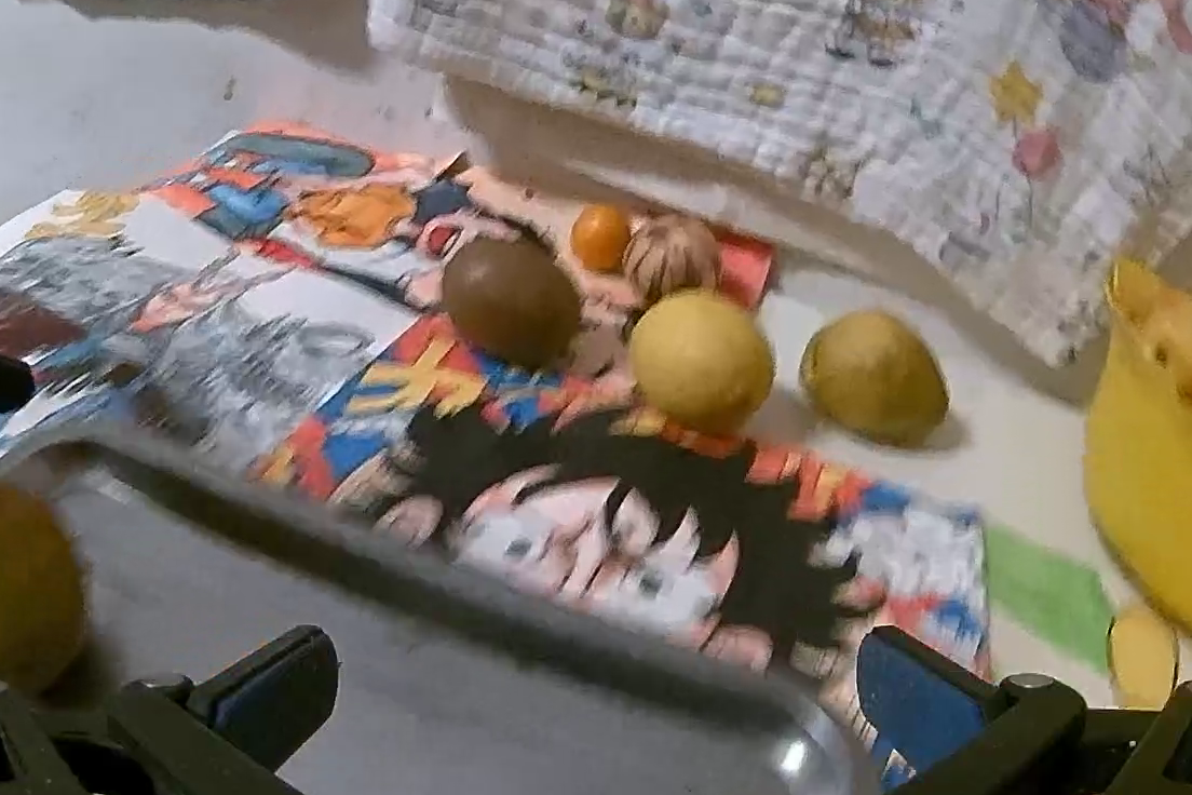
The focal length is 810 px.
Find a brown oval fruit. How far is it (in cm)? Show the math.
Pixel: (510, 300)
Endpoints: (463, 341), (565, 268)
Apparent size = √((565 − 463)² + (341 − 268)²) = 125 px
Physical size ≈ 5.4 cm
Depth = focal length × physical size ÷ apparent size = 810 × 5.4 ÷ 125 = 35.0 cm
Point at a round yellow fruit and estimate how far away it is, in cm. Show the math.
Pixel: (702, 360)
Endpoints: (636, 325), (761, 406)
Apparent size = √((761 − 636)² + (406 − 325)²) = 149 px
Physical size ≈ 6.1 cm
Depth = focal length × physical size ÷ apparent size = 810 × 6.1 ÷ 149 = 33.2 cm
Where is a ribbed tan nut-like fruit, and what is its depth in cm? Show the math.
Pixel: (672, 254)
Endpoints: (623, 264), (720, 254)
Apparent size = √((720 − 623)² + (264 − 254)²) = 98 px
Physical size ≈ 4.9 cm
Depth = focal length × physical size ÷ apparent size = 810 × 4.9 ÷ 98 = 40.5 cm
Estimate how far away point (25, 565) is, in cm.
16.8
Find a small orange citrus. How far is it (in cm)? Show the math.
Pixel: (599, 232)
Endpoints: (589, 270), (609, 205)
Apparent size = √((609 − 589)² + (270 − 205)²) = 68 px
Physical size ≈ 3.7 cm
Depth = focal length × physical size ÷ apparent size = 810 × 3.7 ÷ 68 = 44.1 cm
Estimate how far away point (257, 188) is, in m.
0.439
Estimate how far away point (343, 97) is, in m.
0.495
